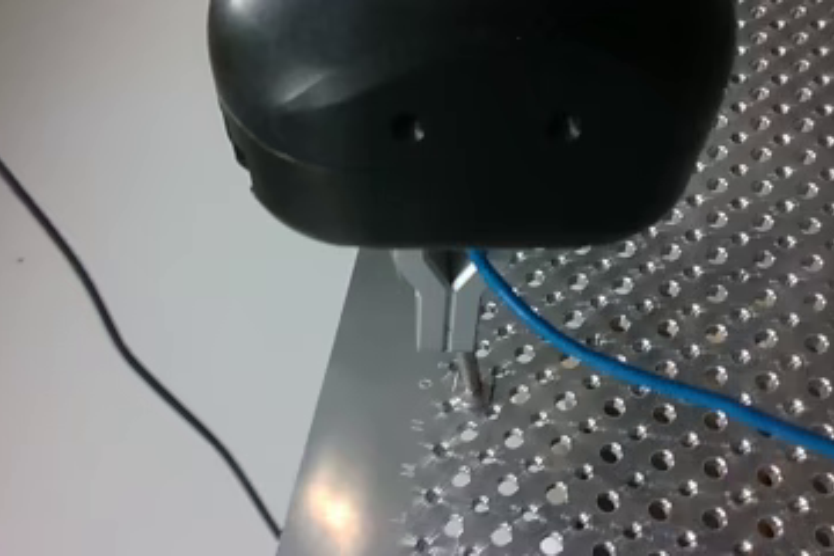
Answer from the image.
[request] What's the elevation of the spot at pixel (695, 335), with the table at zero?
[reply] ~0.0 centimetres.
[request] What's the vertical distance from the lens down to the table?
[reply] ~30.2 centimetres.
